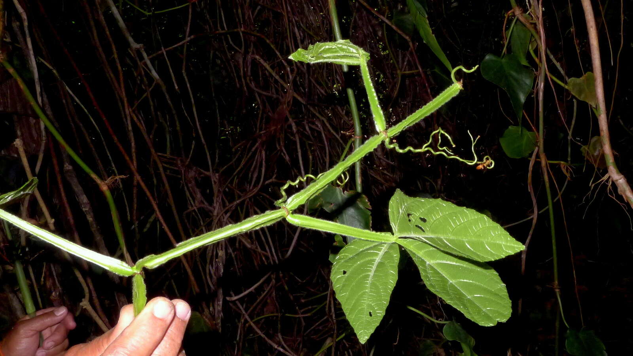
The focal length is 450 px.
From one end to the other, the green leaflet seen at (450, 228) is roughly 9.4 centimetres.
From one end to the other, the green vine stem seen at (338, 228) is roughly 6.5 centimetres.
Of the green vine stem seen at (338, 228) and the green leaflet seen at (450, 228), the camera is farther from the green leaflet.
